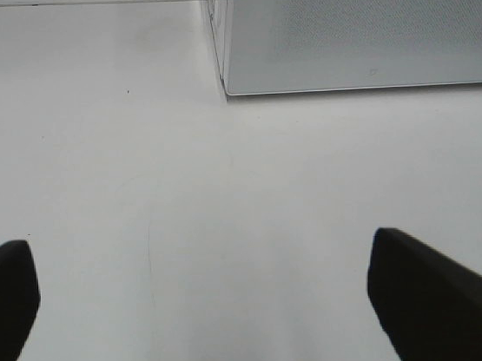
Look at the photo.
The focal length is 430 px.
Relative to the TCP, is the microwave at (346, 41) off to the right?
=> yes
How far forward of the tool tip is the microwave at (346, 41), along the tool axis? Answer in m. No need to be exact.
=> 0.39 m
